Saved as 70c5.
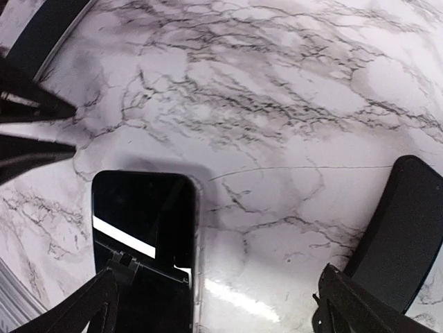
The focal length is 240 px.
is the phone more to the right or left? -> left
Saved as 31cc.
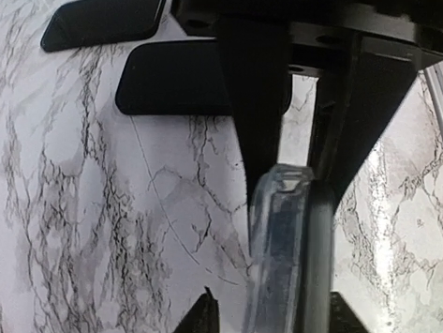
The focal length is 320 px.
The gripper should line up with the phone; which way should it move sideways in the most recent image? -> left
